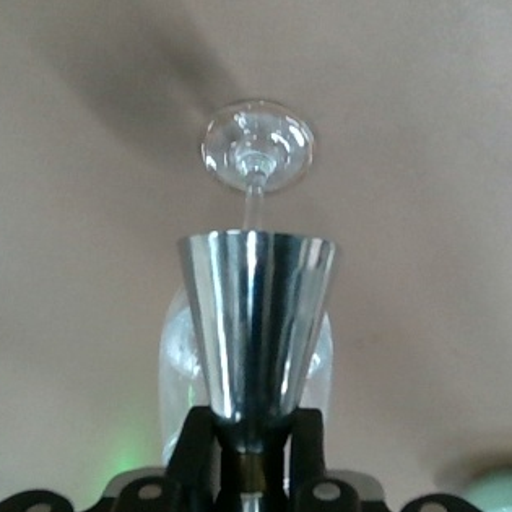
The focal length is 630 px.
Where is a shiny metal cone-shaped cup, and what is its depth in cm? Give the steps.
Pixel: (257, 285)
Endpoints: (257, 231), (257, 452)
Span in the image = 452 - 231 = 221 px
Real span: about 4.9 cm
Distance = focal length * real span / span in the image = 630 * 4.9 / 221 = 14.0 cm
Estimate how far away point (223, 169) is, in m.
0.388
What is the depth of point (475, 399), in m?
0.598
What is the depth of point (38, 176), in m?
0.397
